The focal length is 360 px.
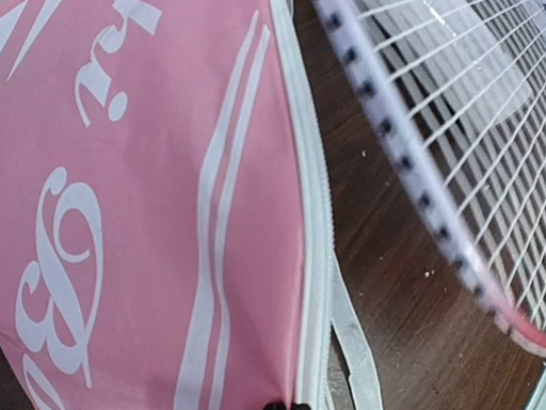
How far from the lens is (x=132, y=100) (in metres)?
0.155

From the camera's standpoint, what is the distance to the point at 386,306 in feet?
0.676

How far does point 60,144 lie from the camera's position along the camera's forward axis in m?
0.145

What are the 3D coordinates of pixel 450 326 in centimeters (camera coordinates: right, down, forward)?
(12.4, 8.3, 22.0)

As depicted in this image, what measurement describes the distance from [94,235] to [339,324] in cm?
13.8

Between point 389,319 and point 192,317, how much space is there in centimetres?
12.8

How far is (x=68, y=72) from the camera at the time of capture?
0.151 m

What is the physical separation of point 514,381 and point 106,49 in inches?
14.82

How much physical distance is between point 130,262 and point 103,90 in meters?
0.083

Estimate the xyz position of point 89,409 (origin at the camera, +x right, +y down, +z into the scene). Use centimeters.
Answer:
(-8.2, 8.8, 12.6)

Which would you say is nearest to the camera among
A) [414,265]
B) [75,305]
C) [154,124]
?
[75,305]

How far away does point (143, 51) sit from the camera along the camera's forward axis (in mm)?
158

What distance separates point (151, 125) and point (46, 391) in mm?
133

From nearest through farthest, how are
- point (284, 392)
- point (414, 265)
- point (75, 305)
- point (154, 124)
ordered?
point (284, 392) < point (75, 305) < point (154, 124) < point (414, 265)

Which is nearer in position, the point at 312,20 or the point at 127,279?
the point at 127,279

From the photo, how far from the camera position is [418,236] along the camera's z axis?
226mm

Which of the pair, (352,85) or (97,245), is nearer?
(97,245)

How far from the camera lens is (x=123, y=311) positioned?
5.41 inches

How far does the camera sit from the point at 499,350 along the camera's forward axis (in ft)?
0.761

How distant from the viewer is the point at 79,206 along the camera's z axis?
141mm

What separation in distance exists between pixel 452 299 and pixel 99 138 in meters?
0.239

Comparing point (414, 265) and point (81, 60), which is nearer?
point (81, 60)

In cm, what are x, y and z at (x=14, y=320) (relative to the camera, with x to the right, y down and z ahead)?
(-11.9, 5.0, 12.9)
